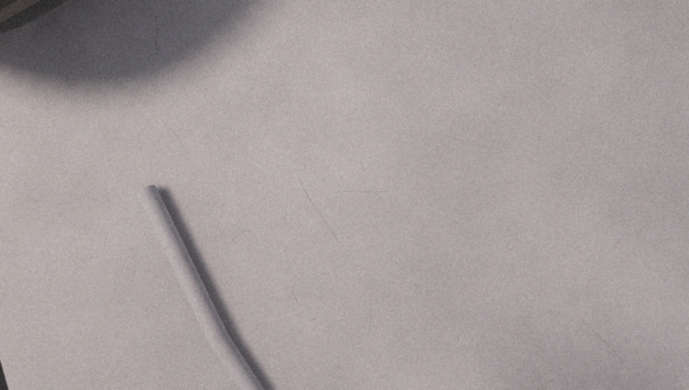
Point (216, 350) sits 19.9 cm from the camera.
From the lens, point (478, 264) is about 20.1 cm away.
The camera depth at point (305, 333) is 20.4 cm.
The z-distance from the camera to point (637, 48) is 20.1 cm.
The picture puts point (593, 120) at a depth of 20.1 cm.
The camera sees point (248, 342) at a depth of 20.4 cm.
